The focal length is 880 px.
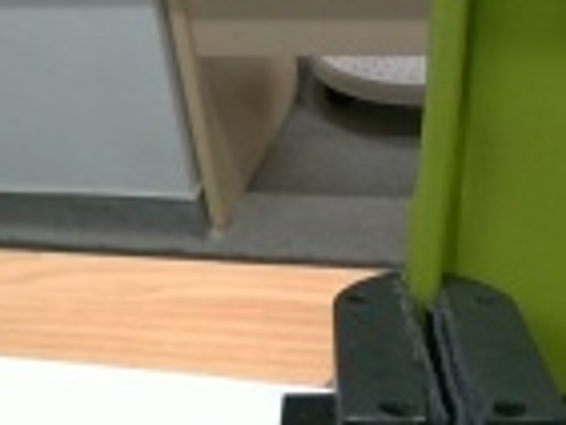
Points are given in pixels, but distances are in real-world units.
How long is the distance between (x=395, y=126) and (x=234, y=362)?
1.562m

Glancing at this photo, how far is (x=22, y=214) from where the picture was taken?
5.371ft

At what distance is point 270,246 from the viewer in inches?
59.57

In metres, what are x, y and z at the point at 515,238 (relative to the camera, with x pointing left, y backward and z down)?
(-0.030, -0.112, 0.003)

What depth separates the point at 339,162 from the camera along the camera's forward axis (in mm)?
1749

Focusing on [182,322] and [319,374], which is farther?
[182,322]

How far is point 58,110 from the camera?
150.5 cm

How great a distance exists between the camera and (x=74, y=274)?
0.402 metres

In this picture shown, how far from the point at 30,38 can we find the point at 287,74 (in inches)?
24.69

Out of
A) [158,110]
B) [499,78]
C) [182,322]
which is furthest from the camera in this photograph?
[158,110]

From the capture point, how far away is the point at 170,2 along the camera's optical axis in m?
1.358

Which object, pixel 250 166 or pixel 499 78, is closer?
pixel 499 78

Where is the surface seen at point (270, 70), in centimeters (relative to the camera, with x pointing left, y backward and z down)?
(2.0, -181.2, -28.5)

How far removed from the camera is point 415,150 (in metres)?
1.757

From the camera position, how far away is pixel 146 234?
5.199 ft

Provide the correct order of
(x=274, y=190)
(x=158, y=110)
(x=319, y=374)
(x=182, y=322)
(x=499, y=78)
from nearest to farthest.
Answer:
1. (x=499, y=78)
2. (x=319, y=374)
3. (x=182, y=322)
4. (x=158, y=110)
5. (x=274, y=190)

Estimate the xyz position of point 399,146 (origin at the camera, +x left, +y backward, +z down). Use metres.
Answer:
(-0.238, -1.775, -0.131)

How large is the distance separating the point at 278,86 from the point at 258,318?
1.550 meters

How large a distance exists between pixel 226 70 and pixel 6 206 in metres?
0.479

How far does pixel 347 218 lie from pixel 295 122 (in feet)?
1.404

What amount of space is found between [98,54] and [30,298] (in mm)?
1091

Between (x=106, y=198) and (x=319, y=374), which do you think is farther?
(x=106, y=198)

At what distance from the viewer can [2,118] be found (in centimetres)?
154.1
